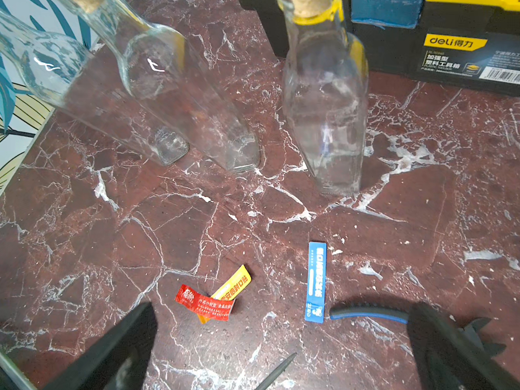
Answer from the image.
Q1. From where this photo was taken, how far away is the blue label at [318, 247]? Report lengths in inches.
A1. Approx. 12.2 inches

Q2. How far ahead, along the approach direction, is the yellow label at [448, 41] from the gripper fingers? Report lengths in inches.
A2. Approx. 9.3 inches

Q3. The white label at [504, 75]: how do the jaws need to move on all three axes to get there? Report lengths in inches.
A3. Right: 9.5 inches, up: 1.9 inches and forward: 9.1 inches

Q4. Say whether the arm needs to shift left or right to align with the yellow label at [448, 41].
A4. Right

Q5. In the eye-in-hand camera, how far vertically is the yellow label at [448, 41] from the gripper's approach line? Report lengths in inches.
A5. Up: 3.1 inches

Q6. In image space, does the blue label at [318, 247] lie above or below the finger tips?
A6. Above

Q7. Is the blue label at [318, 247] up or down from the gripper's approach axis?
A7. Down

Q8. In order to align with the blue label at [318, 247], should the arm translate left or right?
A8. Right

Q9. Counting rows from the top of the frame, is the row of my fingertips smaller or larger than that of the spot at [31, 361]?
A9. Smaller

